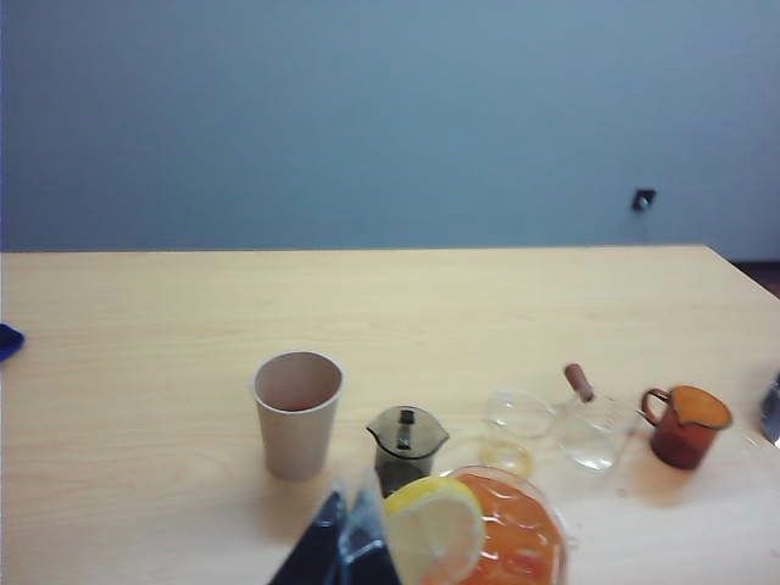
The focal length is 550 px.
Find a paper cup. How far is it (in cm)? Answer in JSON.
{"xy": [295, 416], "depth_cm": 42.3}
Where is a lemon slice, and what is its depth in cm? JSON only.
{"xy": [433, 531], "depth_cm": 21.7}
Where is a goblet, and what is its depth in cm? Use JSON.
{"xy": [518, 541], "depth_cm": 24.3}
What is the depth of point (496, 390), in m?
0.61
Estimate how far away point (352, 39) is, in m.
1.64
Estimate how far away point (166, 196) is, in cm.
181.3
